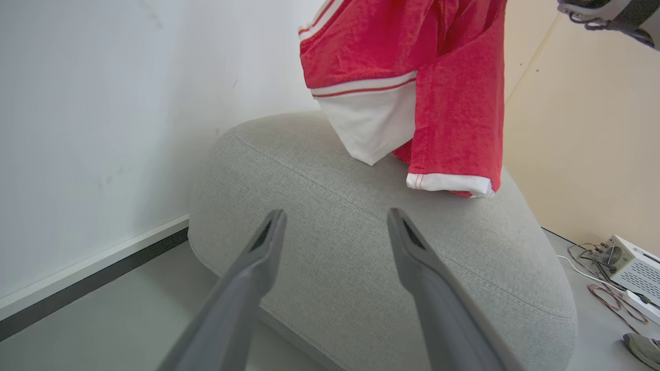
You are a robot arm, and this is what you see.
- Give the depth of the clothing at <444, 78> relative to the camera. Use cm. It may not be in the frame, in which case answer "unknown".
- 25.7cm
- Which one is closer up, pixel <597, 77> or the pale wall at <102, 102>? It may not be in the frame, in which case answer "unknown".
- the pale wall at <102, 102>
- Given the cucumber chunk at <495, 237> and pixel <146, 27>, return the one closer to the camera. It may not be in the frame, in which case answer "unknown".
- unknown
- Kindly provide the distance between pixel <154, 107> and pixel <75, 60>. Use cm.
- 11.2cm
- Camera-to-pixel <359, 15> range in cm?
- 25.6cm
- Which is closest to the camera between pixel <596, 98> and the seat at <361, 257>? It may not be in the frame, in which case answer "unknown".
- the seat at <361, 257>
